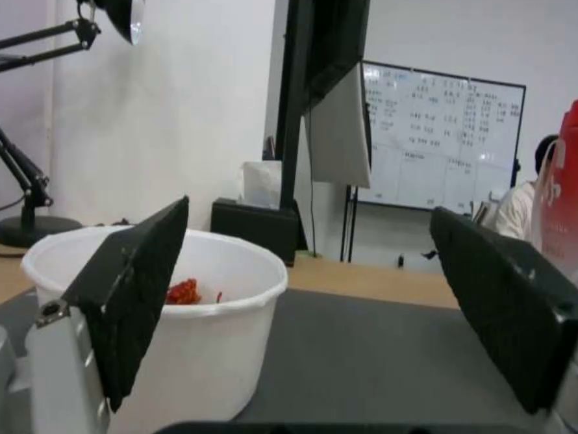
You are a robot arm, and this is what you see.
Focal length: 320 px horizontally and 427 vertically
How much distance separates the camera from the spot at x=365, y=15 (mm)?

796

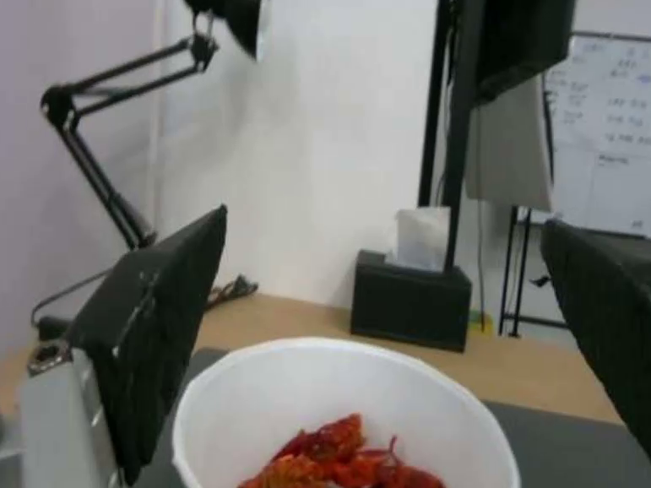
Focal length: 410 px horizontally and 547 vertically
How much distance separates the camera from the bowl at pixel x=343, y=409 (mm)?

396

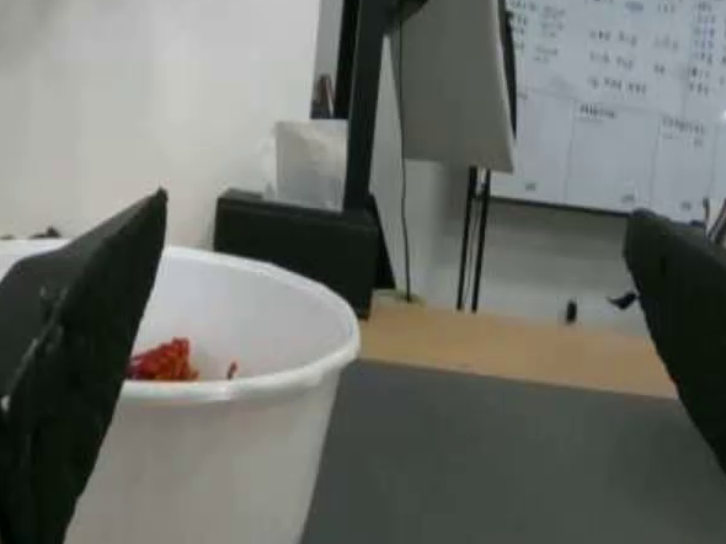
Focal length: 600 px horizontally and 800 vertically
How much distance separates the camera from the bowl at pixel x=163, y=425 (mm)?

226

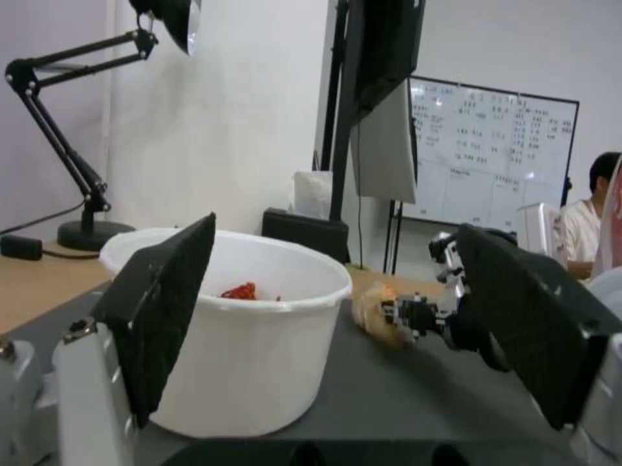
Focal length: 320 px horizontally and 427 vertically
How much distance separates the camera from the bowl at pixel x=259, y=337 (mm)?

224

